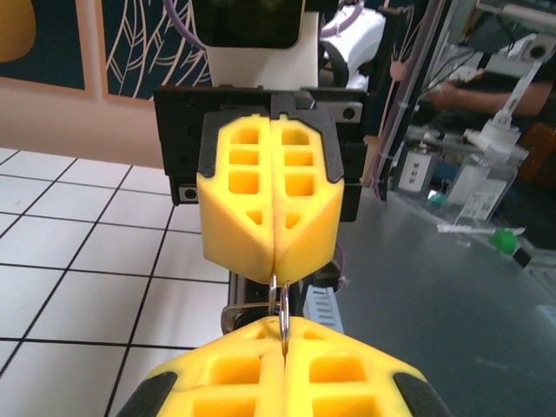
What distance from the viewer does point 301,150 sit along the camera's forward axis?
126 millimetres

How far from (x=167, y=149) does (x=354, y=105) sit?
0.300 ft

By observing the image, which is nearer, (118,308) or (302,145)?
(302,145)

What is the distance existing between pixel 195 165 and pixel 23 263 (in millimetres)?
372

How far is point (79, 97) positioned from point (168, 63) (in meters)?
0.187

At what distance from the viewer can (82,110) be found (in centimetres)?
66.4

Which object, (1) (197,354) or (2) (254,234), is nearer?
(1) (197,354)

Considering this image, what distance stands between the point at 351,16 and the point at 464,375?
0.440 metres

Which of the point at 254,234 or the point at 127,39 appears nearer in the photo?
the point at 254,234

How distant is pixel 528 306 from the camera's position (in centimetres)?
52.1

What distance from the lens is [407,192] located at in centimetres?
75.8

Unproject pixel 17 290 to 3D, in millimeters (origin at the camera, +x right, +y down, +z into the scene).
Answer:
(-288, 89, 379)

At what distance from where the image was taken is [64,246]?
0.450 meters

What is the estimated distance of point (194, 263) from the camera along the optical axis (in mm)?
468

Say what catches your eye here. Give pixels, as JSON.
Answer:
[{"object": "thin metal ring", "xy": [284, 317]}]

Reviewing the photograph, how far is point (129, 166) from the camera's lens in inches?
25.74

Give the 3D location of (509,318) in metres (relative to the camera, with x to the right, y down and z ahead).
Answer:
(0.336, 0.156, 0.490)

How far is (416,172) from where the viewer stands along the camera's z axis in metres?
0.736
